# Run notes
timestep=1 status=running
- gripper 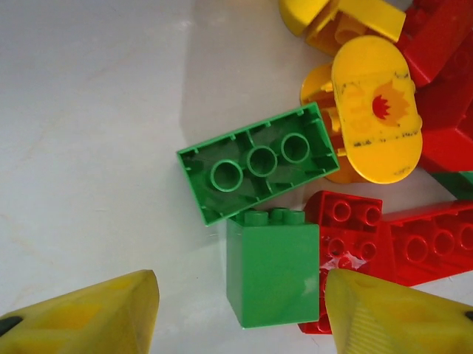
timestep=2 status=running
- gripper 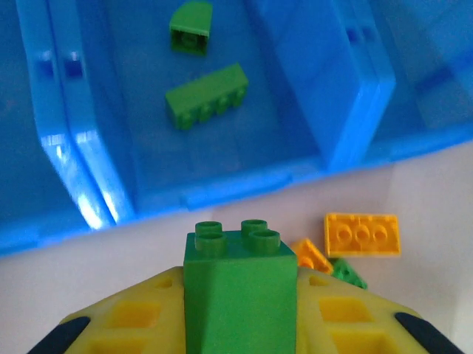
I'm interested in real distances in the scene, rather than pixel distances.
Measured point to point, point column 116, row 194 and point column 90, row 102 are 51mm apart.
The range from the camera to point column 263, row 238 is 75mm.
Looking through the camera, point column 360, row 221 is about 238mm away.
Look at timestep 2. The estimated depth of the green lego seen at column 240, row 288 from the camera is 69mm.
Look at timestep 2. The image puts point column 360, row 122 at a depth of 170mm.
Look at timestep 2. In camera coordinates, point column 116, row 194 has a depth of 153mm.
